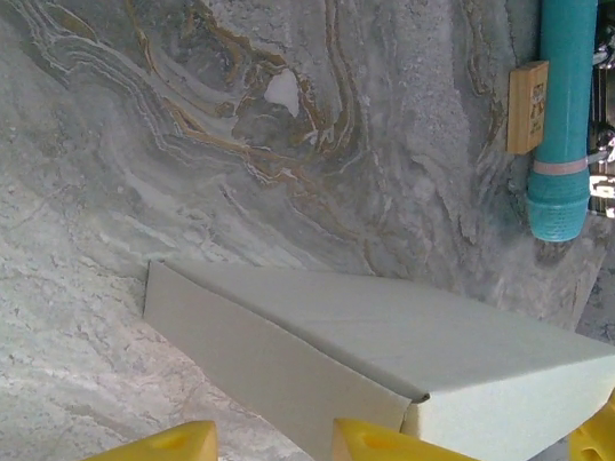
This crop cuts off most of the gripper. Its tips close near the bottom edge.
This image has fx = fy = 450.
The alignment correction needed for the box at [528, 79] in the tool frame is 18.1 centimeters right and 6.1 centimeters up.
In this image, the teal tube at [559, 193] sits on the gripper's right.
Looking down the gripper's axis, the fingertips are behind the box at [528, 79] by 27.6 centimeters.
